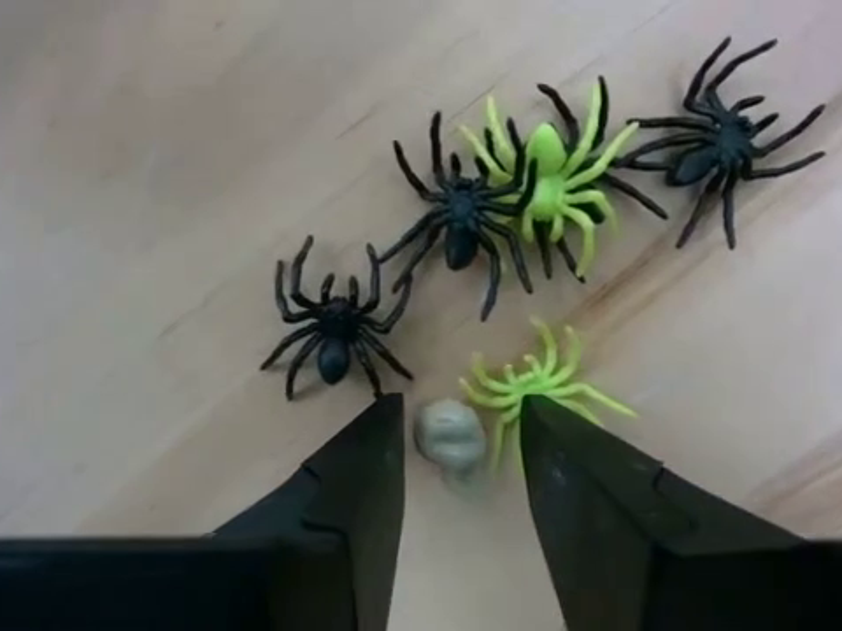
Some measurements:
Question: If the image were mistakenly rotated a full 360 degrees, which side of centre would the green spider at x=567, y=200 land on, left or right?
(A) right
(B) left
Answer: A

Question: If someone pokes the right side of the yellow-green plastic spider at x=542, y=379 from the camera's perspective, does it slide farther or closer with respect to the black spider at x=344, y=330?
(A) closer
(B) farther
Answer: A

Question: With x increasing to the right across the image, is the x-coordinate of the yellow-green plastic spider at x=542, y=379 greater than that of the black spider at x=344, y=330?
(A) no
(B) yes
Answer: B

